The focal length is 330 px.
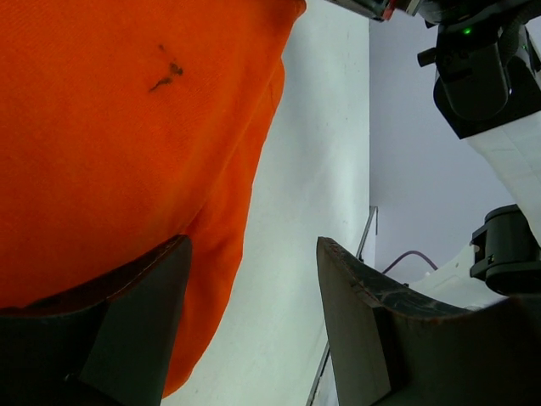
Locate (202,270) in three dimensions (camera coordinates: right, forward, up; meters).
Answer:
(-0.034, 0.165, -0.034)

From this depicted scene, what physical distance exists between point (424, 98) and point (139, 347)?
724 millimetres

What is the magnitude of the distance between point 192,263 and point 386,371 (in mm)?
116

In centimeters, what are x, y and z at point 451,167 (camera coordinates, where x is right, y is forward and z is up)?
(39.6, 73.4, 7.7)

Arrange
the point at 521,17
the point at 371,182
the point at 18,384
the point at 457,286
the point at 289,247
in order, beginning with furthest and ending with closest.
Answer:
1. the point at 371,182
2. the point at 457,286
3. the point at 289,247
4. the point at 521,17
5. the point at 18,384

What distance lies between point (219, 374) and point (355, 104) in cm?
45.1

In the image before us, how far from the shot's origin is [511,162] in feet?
0.915

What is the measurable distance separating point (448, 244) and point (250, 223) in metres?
0.765

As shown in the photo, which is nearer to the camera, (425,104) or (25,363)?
(25,363)

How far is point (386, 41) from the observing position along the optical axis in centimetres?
64.4

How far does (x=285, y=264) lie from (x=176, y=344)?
0.183 m

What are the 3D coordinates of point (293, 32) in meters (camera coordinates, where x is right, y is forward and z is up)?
(0.020, 0.285, 0.146)

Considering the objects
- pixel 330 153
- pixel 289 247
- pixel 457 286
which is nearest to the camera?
pixel 289 247

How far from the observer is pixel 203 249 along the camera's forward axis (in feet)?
0.542

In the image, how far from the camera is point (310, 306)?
1.355 ft

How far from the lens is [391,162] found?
0.777 metres

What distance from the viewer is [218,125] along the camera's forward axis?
15.1cm

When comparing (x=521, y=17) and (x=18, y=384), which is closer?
(x=18, y=384)

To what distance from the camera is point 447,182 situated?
75.5cm

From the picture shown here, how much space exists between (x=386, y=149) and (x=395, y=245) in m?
0.290

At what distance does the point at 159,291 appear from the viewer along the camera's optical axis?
10.7cm

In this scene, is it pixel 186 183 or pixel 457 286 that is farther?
pixel 457 286

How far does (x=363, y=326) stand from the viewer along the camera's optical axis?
77mm
